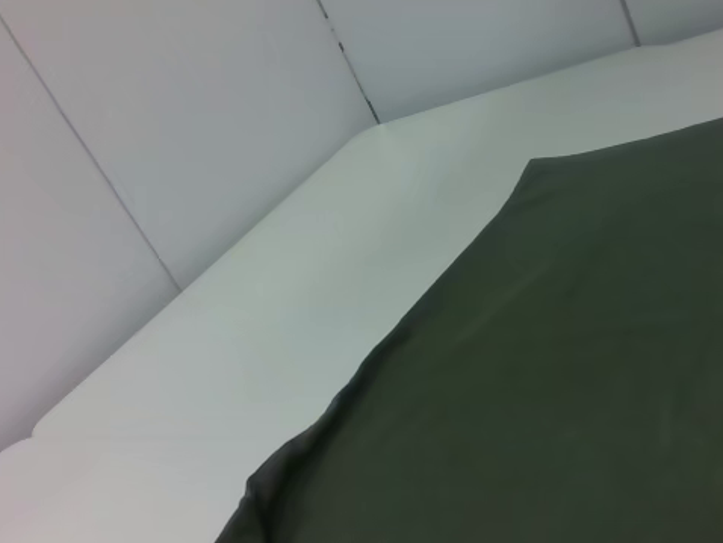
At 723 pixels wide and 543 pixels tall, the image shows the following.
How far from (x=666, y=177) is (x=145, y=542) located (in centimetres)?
42.1

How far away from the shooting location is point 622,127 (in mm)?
765

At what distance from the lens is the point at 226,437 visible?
0.629m

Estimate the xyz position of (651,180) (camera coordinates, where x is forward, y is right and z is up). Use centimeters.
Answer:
(65.0, 20.8, 6.5)

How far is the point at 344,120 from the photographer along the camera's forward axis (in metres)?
1.188

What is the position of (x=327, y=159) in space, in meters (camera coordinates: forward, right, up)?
(1.165, -0.043, 0.142)

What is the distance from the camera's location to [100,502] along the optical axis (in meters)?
0.635

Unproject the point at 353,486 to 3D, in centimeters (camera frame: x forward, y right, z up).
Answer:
(50.0, -0.4, -11.7)

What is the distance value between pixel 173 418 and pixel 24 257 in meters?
0.275

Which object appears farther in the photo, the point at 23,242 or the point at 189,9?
the point at 189,9

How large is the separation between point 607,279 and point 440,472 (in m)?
0.173

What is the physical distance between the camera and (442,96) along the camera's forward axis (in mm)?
1121

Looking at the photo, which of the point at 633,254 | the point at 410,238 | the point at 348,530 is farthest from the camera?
the point at 410,238

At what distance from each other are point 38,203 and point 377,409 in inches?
18.85

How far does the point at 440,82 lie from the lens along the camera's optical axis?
43.75 inches

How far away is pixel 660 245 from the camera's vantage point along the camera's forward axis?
1.848 ft

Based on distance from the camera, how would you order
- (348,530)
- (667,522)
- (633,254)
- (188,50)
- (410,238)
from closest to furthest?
(667,522)
(348,530)
(633,254)
(410,238)
(188,50)

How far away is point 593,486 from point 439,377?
0.537 ft

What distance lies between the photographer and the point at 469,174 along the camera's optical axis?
849 mm

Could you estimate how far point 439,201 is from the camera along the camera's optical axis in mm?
829

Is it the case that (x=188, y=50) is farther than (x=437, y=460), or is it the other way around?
(x=188, y=50)

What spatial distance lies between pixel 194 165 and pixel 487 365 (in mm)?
574

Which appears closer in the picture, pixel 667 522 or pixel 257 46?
pixel 667 522
